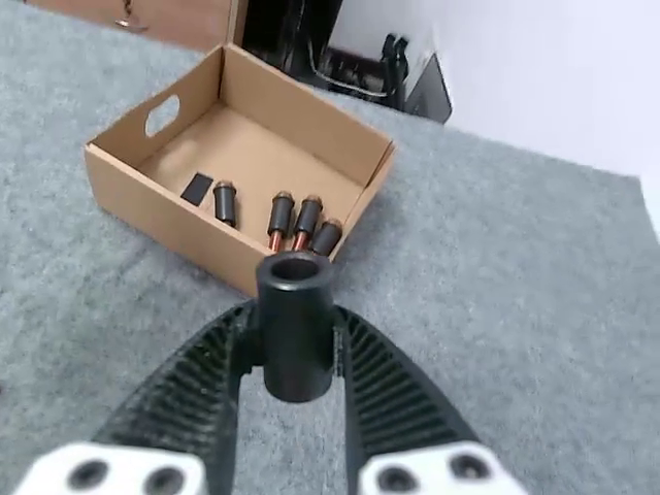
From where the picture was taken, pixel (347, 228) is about 39.5 cm away.
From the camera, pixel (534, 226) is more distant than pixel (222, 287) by 14.0 cm.
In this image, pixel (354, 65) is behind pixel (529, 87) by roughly 77.8 cm.
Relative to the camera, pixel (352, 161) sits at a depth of 46.0 cm.
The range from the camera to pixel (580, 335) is 45.5 cm.
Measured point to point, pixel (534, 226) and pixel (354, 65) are 122.8 cm apart.
